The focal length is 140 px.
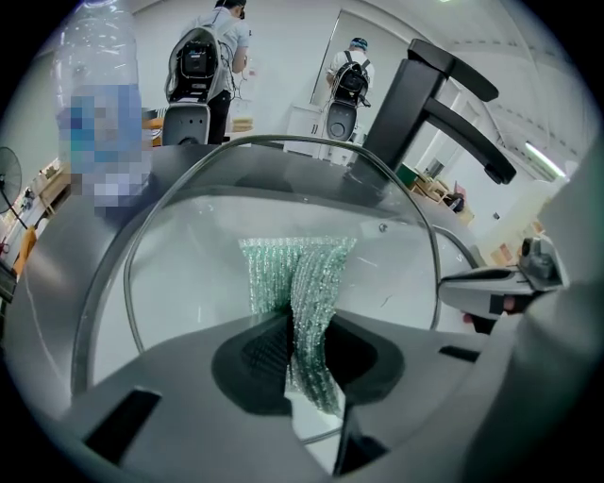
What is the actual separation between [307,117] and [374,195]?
77.71 inches

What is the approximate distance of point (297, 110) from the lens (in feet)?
4.553

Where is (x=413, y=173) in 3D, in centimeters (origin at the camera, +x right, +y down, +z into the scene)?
(188.9, -112.0, 192.4)

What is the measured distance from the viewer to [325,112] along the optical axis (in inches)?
55.48

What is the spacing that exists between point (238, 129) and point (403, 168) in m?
2.376

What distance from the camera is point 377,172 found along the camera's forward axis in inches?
5.50

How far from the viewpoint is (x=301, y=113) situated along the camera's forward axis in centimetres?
141.8

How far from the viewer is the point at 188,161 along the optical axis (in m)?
0.114

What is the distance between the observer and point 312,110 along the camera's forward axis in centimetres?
139.0

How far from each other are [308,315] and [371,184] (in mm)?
150

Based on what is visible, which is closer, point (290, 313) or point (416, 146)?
point (290, 313)

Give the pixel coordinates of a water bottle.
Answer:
[99, 104]

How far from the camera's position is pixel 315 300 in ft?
0.283

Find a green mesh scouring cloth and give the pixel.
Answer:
[302,274]

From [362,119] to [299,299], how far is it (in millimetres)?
2861

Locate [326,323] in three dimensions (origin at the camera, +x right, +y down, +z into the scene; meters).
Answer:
(0.015, 0.056, 0.085)

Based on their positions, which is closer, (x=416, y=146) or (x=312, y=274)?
(x=312, y=274)

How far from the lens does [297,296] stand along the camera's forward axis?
89 millimetres

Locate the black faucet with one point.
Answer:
(455, 123)
